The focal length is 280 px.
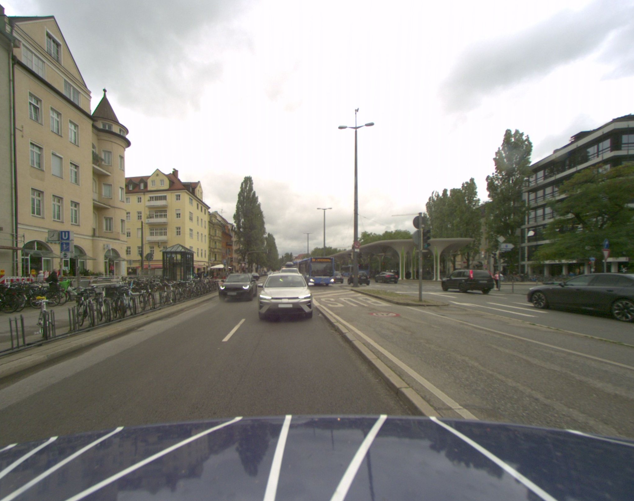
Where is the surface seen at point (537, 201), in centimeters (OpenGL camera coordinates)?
(4007, 865, -5739)

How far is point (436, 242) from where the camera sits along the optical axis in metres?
48.5

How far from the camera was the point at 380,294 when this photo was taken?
16013 mm

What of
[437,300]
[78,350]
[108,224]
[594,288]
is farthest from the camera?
[108,224]

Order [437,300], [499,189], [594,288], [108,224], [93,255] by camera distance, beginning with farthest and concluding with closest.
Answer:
[499,189], [108,224], [93,255], [437,300], [594,288]

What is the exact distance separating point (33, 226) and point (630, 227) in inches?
1728

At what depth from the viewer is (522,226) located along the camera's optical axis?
64.1m

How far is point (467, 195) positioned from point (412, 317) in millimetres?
79432

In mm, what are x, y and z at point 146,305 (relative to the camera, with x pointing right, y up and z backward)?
(-6355, -2036, -9681)

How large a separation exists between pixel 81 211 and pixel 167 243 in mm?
29023

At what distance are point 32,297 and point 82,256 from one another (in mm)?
19149

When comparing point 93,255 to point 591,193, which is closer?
point 591,193

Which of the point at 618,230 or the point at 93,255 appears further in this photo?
the point at 93,255

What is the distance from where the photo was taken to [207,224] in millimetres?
68057

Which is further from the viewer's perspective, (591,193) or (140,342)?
(591,193)

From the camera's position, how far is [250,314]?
10827 millimetres

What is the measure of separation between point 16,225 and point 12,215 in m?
0.73

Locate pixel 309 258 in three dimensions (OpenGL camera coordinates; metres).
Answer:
(-0.95, -0.93, -28.28)

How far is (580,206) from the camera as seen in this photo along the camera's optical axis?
22.0m

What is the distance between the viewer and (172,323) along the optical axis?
29.1 ft

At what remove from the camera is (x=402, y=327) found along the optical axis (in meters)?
7.49

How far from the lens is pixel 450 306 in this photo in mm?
11658

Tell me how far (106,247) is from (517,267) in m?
67.4
